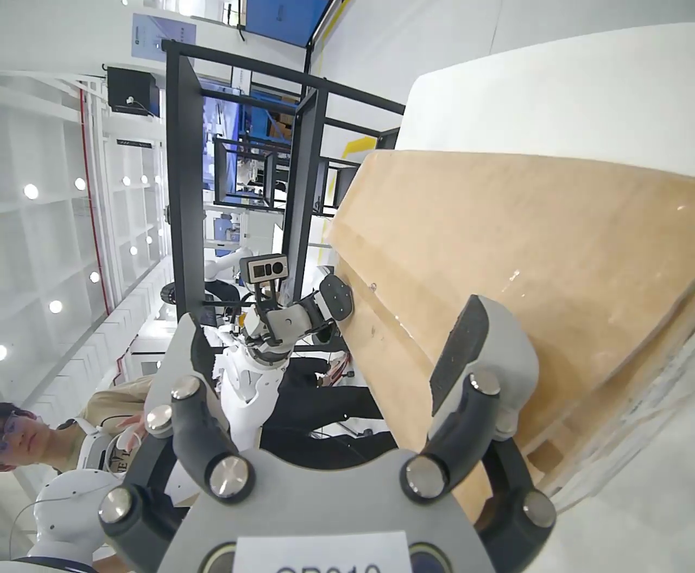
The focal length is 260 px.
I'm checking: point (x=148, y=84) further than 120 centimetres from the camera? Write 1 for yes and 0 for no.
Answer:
1
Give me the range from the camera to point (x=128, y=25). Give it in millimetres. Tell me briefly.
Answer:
Measured from the camera, point (x=128, y=25) is 2029 millimetres away.
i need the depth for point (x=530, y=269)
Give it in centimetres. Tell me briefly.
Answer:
Measured from the camera, point (x=530, y=269) is 12.1 centimetres away.
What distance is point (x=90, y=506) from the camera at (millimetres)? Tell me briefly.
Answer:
The distance between the lens and point (x=90, y=506) is 362 millimetres.
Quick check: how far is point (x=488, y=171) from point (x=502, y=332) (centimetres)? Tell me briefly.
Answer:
The real-world distance between point (x=488, y=171) and point (x=502, y=332) is approximately 11.8 centimetres.
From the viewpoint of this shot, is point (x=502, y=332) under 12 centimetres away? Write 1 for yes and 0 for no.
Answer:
1
